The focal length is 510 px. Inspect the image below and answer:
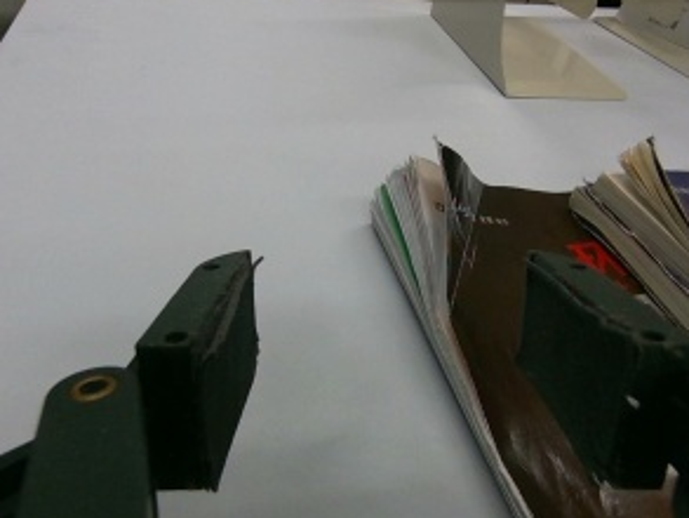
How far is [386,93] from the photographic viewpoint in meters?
0.272

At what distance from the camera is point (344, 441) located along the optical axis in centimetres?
12.8

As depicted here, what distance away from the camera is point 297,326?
153 mm

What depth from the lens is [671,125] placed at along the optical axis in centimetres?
28.1

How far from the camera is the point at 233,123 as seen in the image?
23.3 centimetres

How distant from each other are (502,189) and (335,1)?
0.254 meters

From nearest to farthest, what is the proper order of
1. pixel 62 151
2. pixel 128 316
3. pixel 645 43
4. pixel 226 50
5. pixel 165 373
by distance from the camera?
pixel 165 373 → pixel 128 316 → pixel 62 151 → pixel 226 50 → pixel 645 43

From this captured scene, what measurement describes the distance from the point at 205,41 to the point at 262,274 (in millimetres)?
195

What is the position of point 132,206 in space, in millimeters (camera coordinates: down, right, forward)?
(-19, -77, 184)

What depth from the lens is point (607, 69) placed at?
13.18 inches

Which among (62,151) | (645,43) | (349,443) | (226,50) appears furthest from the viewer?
(645,43)

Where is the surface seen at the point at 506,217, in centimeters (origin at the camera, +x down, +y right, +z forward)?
(-1.5, 5.9, 18.6)

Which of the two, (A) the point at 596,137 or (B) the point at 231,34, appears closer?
(A) the point at 596,137

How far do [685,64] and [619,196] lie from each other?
25.6 cm

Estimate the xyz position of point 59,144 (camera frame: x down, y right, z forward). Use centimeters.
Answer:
(-4.7, -11.6, 20.7)

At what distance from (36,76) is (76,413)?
0.243 metres

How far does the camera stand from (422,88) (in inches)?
11.09

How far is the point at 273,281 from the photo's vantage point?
0.165m

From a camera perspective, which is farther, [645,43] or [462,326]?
[645,43]

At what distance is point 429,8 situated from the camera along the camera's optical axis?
389 mm

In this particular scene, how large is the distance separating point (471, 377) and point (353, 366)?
32 mm

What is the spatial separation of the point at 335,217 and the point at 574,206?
94mm

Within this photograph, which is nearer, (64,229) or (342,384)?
(342,384)
